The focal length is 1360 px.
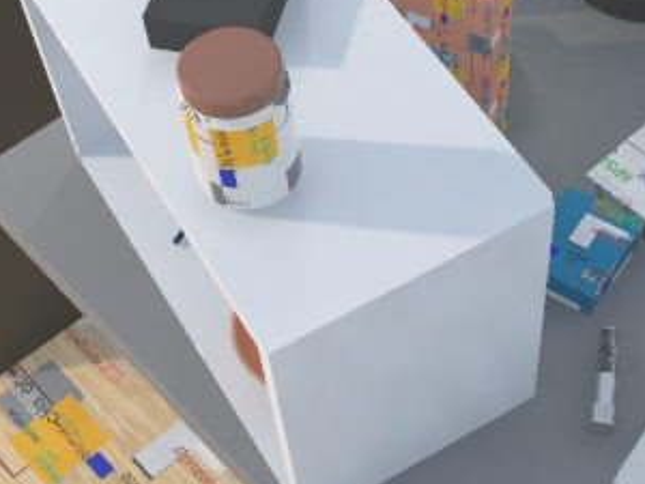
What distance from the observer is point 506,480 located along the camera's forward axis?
0.97m

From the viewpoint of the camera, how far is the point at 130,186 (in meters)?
1.13

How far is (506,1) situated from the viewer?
1020mm

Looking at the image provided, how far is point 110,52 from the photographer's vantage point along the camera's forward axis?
35.85 inches
